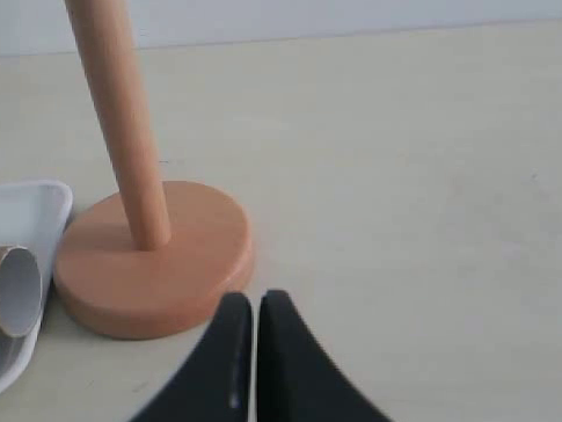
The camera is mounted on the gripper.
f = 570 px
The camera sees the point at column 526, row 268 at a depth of 14.1 inches.
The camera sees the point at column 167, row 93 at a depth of 22.5 inches.
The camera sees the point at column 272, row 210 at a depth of 16.4 inches.
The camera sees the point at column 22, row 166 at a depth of 18.9 inches.
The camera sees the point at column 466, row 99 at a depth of 20.4 inches.
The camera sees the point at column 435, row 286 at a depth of 13.8 inches.
